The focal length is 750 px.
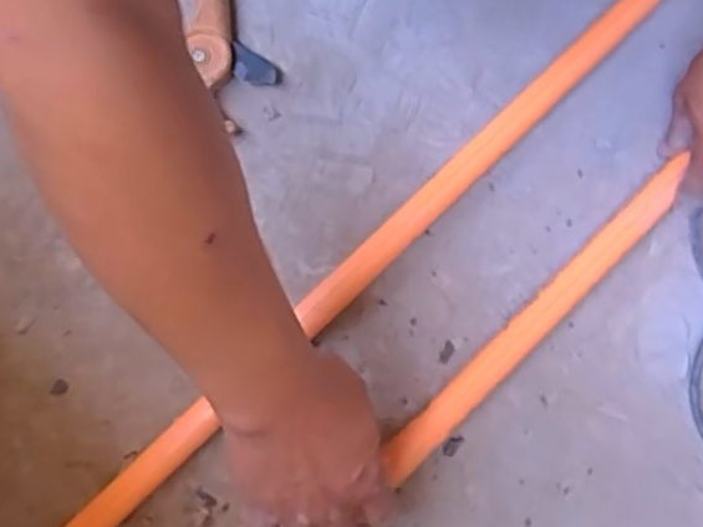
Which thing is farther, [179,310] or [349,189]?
[349,189]

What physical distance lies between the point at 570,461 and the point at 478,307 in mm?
130

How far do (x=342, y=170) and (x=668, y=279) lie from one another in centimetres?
26.5

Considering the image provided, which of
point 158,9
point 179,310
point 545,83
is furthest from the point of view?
point 545,83

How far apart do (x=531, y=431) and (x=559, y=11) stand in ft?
1.086

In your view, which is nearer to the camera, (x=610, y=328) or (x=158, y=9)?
(x=158, y=9)

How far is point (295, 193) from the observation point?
1.928 feet

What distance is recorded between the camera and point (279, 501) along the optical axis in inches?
18.71

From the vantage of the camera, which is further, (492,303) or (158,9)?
(492,303)

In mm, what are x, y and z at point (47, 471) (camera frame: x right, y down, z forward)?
(-222, 146, 599)

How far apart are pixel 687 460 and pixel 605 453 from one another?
0.059 metres

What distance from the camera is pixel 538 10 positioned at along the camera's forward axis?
58.4 centimetres

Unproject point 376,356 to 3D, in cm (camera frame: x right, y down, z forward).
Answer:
(2.0, 6.6, 59.2)

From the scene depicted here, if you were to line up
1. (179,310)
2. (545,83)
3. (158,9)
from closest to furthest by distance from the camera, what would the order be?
(158,9), (179,310), (545,83)

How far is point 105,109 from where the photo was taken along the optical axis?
275mm

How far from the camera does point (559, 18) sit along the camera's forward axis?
1.915 ft

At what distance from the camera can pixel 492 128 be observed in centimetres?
57.1

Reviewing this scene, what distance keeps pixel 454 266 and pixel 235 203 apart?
271 millimetres

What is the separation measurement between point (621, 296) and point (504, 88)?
18.4 centimetres

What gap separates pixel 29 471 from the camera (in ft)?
1.969

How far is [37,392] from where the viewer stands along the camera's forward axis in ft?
1.970

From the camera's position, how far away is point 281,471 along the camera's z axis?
0.460 m

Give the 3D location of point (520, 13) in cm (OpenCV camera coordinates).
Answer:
(14.0, -20.7, 58.4)
